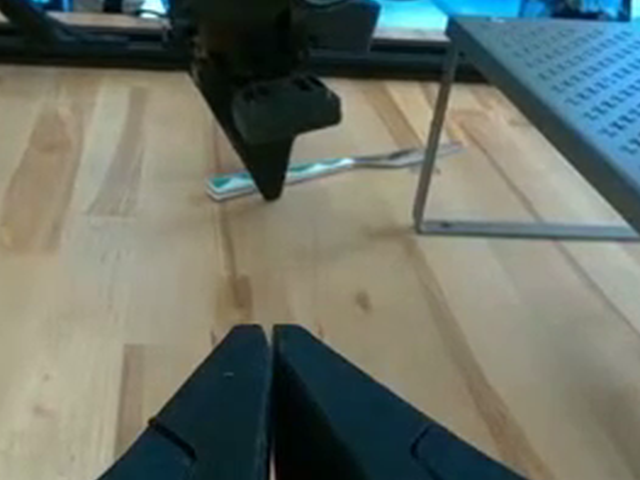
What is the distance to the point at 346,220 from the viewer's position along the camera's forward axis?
0.519 m

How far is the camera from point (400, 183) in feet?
1.888

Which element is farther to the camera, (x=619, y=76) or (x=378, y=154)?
(x=378, y=154)

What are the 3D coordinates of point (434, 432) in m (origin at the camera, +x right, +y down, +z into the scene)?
(0.010, 0.018, 0.076)

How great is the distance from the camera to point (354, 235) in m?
0.504

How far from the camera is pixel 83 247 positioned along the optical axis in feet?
1.483

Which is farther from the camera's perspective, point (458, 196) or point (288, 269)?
point (458, 196)

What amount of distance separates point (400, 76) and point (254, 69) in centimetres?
34.5

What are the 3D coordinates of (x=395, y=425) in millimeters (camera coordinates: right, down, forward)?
(7, 17, 77)

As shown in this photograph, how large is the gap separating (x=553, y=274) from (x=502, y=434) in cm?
15.4

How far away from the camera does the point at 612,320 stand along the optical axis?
0.458m

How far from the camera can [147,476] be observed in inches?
2.53

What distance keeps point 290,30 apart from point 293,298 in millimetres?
159

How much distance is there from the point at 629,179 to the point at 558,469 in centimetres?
13.5

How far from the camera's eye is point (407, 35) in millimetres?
871

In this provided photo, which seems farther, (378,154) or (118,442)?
(378,154)

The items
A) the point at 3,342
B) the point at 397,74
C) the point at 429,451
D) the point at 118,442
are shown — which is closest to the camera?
the point at 429,451

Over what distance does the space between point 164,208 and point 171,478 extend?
0.452 m

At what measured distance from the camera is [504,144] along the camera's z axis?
661 millimetres

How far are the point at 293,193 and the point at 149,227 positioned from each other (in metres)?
0.109

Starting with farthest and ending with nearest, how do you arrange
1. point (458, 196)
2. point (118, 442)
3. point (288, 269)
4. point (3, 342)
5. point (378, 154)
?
1. point (378, 154)
2. point (458, 196)
3. point (288, 269)
4. point (3, 342)
5. point (118, 442)

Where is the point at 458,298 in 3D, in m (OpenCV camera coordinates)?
(0.075, 0.032, 0.458)

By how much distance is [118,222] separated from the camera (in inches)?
18.98
